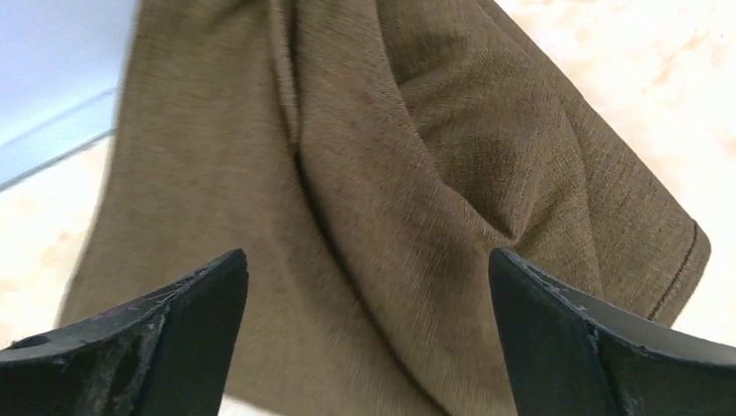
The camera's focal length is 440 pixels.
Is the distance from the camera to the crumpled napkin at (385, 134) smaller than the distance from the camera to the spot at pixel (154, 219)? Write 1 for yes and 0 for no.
1

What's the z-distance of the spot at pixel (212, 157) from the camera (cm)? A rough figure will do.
~23 centimetres

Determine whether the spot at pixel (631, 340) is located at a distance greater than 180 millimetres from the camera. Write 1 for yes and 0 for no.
0

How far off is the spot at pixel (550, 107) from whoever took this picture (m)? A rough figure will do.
~0.19 metres

